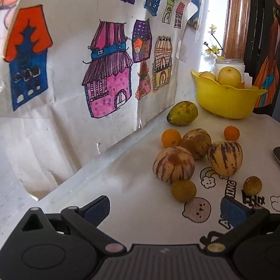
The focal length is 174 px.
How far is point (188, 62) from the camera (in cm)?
41.6
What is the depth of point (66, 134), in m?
0.143
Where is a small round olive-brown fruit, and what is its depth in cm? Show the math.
Pixel: (183, 191)
Edge pixels: (170, 191), (196, 191)
Size in pixels = 196 - 170 = 26 px
True size ~ 2.9 cm
Depth = focal length * true size / size in pixels = 174 * 2.9 / 26 = 19.4 cm
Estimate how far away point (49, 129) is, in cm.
12.5
